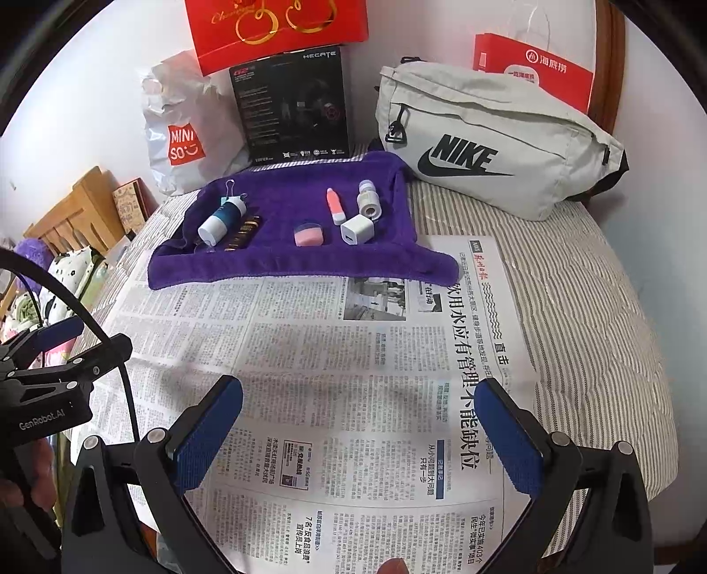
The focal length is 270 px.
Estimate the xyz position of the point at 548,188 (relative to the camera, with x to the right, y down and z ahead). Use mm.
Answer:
(264, -156, 287)

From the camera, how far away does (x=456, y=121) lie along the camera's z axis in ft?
1.005

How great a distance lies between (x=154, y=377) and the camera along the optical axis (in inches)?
8.74

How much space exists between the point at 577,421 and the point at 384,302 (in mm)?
230

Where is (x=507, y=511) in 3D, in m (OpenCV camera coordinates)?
(0.115, 0.164, 0.139)

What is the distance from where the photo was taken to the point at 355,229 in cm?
29.8

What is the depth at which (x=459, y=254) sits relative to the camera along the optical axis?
0.973 ft

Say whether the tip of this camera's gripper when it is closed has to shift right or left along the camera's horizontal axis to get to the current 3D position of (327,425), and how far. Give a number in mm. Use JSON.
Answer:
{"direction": "left", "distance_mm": 26}

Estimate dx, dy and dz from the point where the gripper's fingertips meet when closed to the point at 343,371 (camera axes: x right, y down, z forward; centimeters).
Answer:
(-1.5, 2.4, 9.6)

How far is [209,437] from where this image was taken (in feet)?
0.242

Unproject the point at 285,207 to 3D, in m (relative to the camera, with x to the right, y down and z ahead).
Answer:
(-0.109, -0.138, 0.380)

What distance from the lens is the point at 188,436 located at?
6.3cm

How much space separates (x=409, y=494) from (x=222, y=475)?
149mm

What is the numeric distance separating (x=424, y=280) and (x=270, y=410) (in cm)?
19.7

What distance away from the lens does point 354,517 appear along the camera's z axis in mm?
152

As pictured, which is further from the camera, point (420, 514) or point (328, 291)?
point (328, 291)

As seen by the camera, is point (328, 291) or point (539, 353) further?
point (328, 291)

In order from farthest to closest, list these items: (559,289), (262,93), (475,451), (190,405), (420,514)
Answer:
(262,93) > (559,289) > (190,405) > (475,451) > (420,514)

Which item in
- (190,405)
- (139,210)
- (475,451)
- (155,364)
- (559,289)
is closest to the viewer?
(475,451)

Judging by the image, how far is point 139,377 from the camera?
221 millimetres

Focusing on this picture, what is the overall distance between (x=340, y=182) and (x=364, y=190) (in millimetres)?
82

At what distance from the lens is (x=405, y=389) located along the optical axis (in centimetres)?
20.9

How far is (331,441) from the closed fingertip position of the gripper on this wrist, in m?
0.097

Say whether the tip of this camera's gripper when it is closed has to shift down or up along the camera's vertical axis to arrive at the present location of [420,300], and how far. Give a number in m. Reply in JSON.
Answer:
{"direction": "up", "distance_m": 0.037}

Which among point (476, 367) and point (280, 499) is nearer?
point (280, 499)

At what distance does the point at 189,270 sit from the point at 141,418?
0.192 m

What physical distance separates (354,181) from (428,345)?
0.941ft
